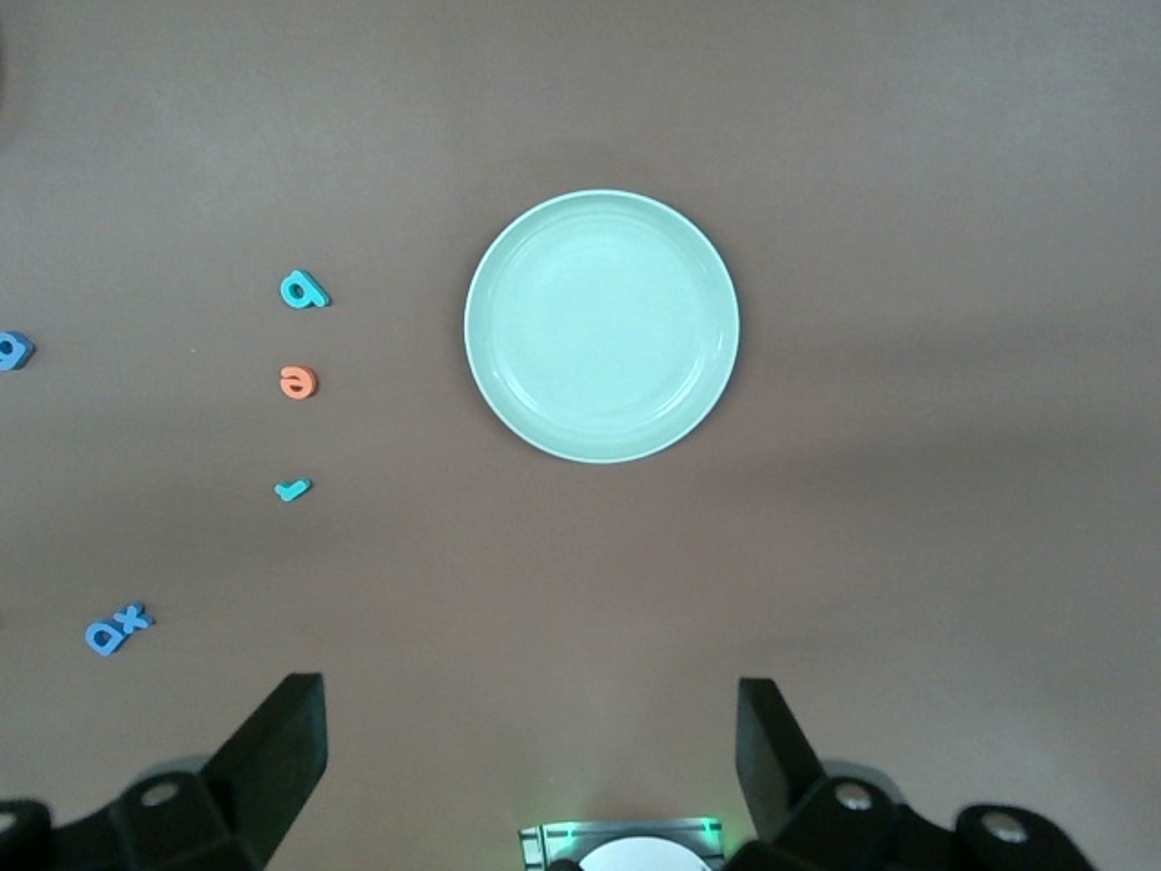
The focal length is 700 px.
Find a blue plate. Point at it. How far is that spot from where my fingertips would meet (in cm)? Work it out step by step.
Where the fingertips would meet: at (538, 694), depth ≈ 16.4 cm
Blue plate: at (603, 303), depth ≈ 52.4 cm
Forward = object depth - fingertip depth = 52.4 - 16.4 = 36.0 cm
Right of the fingertips ≈ 2.4 cm
Down from the fingertips ≈ -16.0 cm
Straight-line distance = √(forward² + right² + down²) = √(36.0² + 2.4² + (-16.0)²) = 39.5 cm
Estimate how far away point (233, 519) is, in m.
0.59
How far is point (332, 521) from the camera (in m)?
0.59
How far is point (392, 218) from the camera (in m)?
0.51
